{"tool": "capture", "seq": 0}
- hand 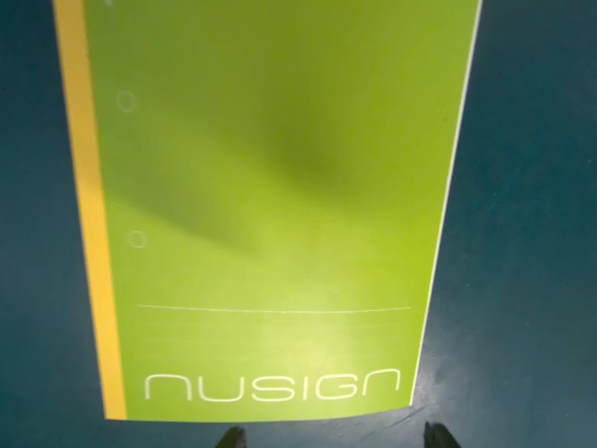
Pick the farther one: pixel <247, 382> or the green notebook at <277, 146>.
Pixel <247, 382>
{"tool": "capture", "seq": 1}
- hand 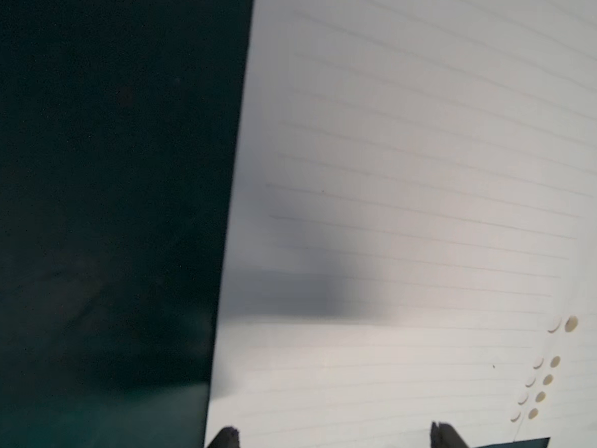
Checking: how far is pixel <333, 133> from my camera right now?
10 centimeters
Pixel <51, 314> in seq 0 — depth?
17 centimeters
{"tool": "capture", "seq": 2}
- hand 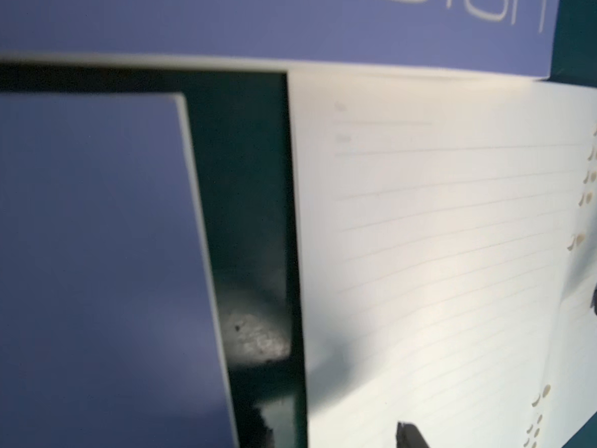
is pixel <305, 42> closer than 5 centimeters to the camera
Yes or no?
No
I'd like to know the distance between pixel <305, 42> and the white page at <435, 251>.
7 centimeters
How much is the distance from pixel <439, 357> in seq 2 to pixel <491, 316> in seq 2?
3 centimeters
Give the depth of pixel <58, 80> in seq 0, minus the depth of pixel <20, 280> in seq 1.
5 centimeters
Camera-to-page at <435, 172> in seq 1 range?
11 centimeters
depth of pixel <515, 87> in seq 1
10 centimeters
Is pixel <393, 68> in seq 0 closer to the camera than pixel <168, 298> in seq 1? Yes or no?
No
